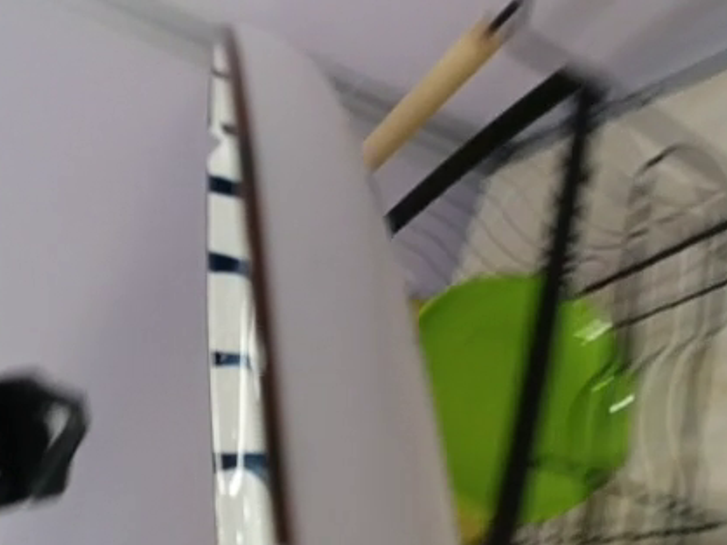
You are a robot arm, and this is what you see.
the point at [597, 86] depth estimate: 0.395m
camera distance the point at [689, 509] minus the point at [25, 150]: -0.385m
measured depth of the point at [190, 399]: 0.853m
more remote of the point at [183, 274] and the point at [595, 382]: The point at [183, 274]
